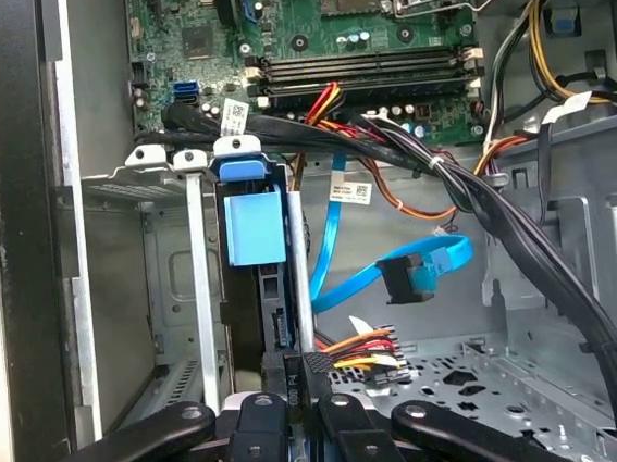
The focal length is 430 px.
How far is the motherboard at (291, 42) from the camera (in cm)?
30.5
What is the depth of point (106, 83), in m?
0.25
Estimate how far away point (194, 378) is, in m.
0.26
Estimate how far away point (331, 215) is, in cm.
26.3
